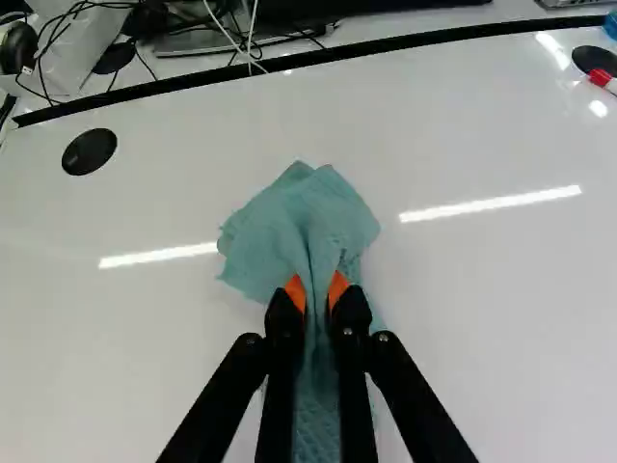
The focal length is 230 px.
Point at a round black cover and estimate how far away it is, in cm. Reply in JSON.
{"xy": [90, 150], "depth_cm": 34.5}
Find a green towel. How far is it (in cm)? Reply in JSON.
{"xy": [300, 227], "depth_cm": 17.6}
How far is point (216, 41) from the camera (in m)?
0.397
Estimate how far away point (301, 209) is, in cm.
18.4
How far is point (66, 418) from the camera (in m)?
0.210
